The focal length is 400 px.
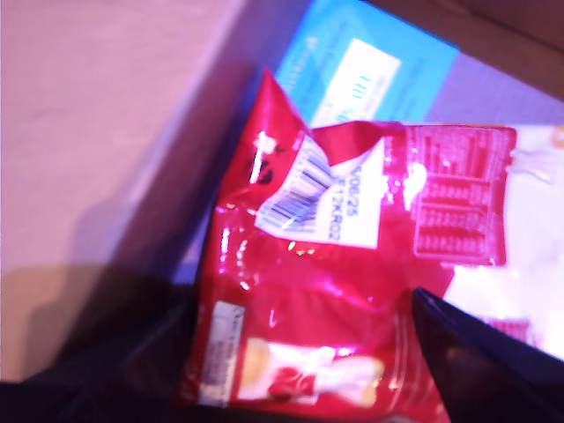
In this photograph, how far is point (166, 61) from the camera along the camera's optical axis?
10.3 centimetres

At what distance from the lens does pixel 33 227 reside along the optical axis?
3.95 inches

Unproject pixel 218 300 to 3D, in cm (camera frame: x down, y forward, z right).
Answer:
(2.6, 12.4, -2.2)

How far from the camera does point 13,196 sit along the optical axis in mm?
102

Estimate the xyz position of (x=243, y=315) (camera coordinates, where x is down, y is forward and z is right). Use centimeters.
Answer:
(3.1, 12.5, -1.4)

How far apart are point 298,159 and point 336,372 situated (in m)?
0.069

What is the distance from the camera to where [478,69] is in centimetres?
16.1

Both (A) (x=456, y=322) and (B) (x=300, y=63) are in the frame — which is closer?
(A) (x=456, y=322)

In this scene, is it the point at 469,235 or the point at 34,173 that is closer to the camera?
the point at 34,173

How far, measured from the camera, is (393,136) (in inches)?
5.43

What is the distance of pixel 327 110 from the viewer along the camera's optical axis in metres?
0.161

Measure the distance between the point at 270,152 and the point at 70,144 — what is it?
55 millimetres

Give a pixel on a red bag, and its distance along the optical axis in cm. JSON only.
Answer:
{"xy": [352, 265], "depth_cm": 13.3}

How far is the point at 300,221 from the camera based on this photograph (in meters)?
0.133

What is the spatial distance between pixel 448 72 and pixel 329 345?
11.7cm

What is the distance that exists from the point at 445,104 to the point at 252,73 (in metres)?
0.080

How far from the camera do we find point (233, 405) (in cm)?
12.9
